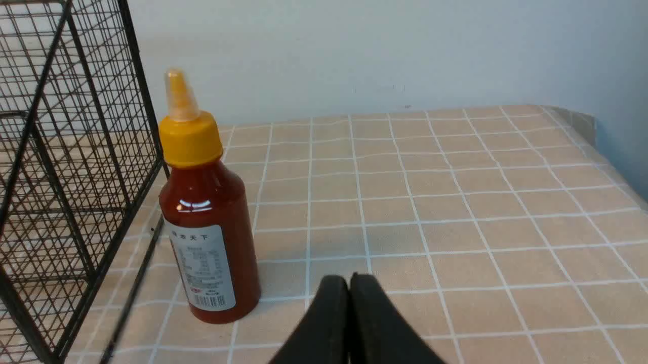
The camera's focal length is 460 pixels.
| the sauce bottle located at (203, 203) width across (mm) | 49 |
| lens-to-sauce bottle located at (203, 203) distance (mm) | 262 |
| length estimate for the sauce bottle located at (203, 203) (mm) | 162 |
